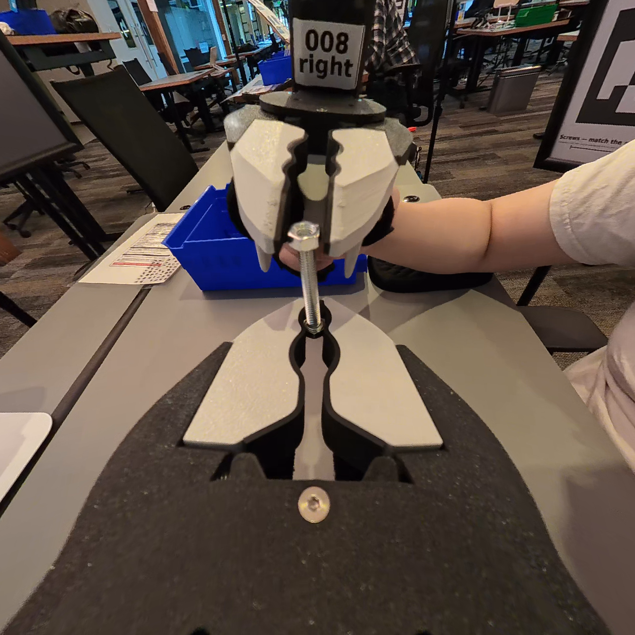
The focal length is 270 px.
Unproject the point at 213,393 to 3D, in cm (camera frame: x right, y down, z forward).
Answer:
(-2.9, 2.2, 7.6)

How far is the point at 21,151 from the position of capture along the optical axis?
611 mm

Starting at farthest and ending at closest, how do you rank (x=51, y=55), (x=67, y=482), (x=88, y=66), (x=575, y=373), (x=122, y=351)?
(x=88, y=66) > (x=51, y=55) > (x=122, y=351) > (x=575, y=373) > (x=67, y=482)

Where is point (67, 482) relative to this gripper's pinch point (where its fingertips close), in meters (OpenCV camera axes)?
(-0.254, 0.176, 0.127)

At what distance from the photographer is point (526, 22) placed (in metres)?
2.90

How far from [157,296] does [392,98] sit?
2.03 m

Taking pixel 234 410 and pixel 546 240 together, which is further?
pixel 546 240

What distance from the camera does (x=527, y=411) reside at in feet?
0.88

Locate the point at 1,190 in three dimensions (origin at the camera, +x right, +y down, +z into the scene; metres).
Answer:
(-4.204, -1.690, 3.541)

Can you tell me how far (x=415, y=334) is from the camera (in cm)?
34.9

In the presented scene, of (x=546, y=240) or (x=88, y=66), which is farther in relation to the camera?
(x=88, y=66)

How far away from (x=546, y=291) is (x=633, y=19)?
112.4 cm

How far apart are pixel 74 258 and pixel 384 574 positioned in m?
2.87

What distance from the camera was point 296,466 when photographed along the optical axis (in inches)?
10.17

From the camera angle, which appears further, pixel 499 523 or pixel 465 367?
pixel 465 367

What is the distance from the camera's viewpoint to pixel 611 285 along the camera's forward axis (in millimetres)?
1276

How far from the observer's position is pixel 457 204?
1.066ft

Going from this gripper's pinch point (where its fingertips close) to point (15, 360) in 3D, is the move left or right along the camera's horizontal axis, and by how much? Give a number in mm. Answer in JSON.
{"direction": "left", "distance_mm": 451}

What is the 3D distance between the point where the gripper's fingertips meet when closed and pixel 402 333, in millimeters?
239

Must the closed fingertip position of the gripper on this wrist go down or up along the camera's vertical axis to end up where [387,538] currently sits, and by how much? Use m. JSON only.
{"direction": "down", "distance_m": 0.045}

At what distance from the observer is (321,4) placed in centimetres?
13.6

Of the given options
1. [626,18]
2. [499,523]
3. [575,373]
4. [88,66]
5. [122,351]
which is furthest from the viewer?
[88,66]

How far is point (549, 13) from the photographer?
2.82m

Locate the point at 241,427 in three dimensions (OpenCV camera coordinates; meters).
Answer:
(-0.019, 0.027, 0.067)

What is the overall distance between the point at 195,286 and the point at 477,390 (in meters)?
0.45

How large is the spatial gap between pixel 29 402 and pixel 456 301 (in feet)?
1.93

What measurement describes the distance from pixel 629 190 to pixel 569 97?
479 millimetres
